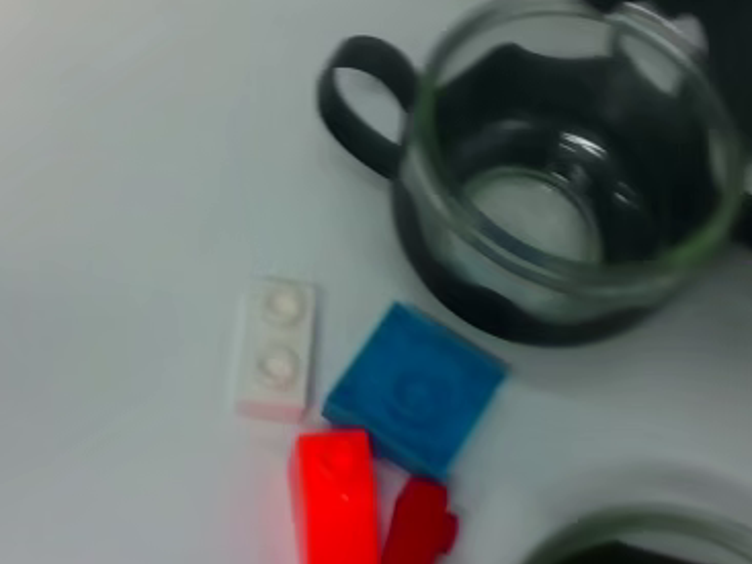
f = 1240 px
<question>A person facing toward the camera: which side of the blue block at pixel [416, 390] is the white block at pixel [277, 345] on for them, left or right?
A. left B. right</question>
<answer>B</answer>
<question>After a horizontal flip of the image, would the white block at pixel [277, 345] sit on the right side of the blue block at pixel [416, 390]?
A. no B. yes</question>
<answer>B</answer>
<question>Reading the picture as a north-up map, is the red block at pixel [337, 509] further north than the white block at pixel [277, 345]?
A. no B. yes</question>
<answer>A</answer>
